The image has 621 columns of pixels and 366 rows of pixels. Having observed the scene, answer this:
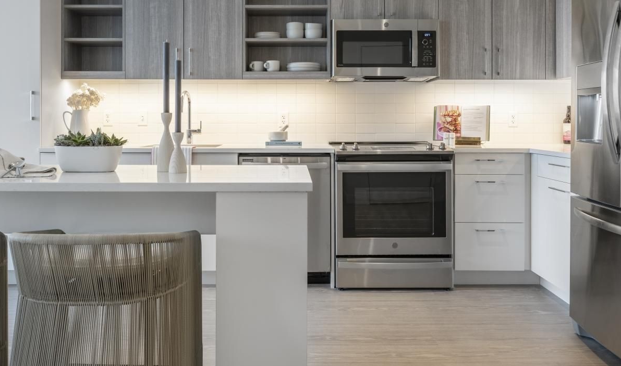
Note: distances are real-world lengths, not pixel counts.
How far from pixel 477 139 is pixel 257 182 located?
2.53 metres

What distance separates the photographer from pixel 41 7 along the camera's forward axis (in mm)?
3575

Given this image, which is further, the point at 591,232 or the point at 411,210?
the point at 411,210

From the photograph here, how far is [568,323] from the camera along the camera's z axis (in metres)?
3.00

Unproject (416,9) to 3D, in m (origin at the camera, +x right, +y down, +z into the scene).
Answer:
(0.76, -1.23, 3.83)

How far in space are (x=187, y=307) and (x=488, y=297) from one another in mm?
2410

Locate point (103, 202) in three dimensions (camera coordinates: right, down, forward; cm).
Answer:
(-71, 6, 188)

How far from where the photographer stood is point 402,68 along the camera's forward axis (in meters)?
3.79

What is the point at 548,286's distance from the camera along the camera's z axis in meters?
3.60

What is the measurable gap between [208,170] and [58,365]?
88 centimetres

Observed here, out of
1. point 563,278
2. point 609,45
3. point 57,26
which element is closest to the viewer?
point 609,45

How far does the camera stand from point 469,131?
4109 millimetres

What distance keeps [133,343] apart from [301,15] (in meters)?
3.19

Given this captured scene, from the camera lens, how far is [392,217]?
3616mm

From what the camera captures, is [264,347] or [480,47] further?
[480,47]

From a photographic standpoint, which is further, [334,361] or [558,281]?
[558,281]

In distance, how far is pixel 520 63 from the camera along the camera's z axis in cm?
388

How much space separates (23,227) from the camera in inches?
74.2

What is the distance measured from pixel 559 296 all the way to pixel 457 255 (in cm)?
65

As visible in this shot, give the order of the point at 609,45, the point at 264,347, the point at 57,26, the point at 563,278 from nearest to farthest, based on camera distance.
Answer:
1. the point at 264,347
2. the point at 609,45
3. the point at 563,278
4. the point at 57,26

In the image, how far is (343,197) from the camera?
3.58 m

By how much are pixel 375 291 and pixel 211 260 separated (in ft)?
3.62

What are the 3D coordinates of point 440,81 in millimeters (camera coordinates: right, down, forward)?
(989, -779, 4139)
